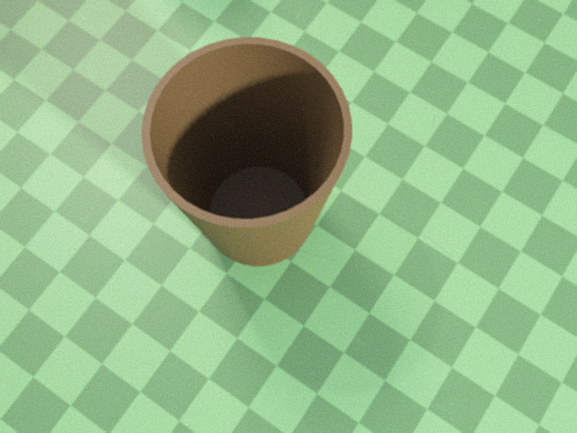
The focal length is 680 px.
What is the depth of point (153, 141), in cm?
24.2
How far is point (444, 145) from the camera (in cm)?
33.8
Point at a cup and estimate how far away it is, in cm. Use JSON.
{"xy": [248, 144], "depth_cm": 31.2}
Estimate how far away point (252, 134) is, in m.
0.305
